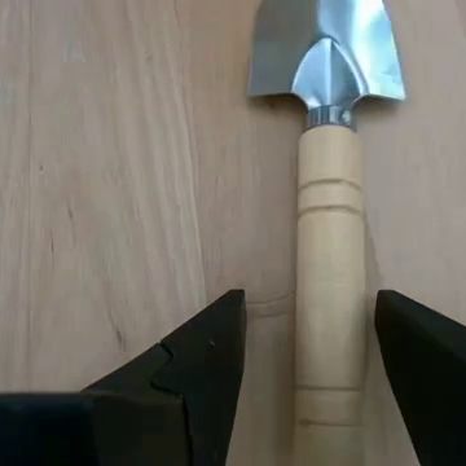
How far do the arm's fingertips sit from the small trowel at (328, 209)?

2.6 cm

